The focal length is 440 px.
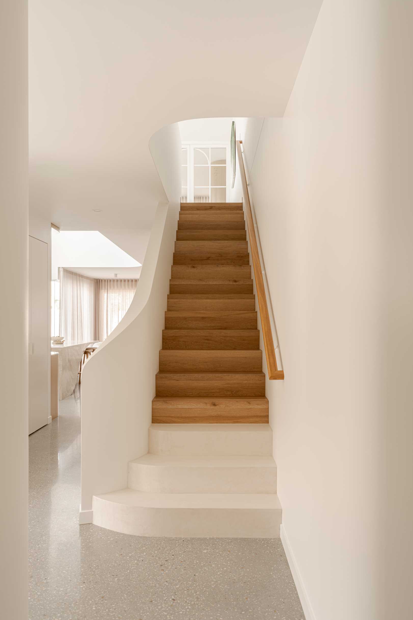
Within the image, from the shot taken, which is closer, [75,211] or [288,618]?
[288,618]

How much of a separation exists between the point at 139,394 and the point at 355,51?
250cm

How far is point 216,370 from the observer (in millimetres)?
3914

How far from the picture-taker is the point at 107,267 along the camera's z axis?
406 inches

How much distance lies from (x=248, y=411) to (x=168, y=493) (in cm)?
89

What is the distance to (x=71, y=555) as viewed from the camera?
2412 millimetres

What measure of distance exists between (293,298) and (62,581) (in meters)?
1.83

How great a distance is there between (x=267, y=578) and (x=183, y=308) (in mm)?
2766

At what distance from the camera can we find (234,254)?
5132 millimetres

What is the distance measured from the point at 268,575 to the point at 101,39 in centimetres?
263

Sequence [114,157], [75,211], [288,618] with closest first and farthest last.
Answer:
1. [288,618]
2. [114,157]
3. [75,211]

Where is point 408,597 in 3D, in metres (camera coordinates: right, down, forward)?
(0.44, 0.63, 0.96)

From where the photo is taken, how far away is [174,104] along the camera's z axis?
2482 mm

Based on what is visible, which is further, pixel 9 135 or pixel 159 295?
pixel 159 295

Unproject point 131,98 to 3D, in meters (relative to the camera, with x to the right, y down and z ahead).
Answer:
(-0.41, -1.16, 2.39)

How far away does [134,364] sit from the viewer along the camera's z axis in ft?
10.3

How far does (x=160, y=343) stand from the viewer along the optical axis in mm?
4102

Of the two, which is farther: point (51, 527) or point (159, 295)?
point (159, 295)

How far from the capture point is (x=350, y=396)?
1.34 metres

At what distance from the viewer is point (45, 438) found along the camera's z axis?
4.74 metres

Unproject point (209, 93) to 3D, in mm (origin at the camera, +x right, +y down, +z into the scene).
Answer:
(18, -1172, 2352)

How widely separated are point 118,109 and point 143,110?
0.46 ft

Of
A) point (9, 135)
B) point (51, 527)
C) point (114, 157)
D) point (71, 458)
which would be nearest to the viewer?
point (9, 135)
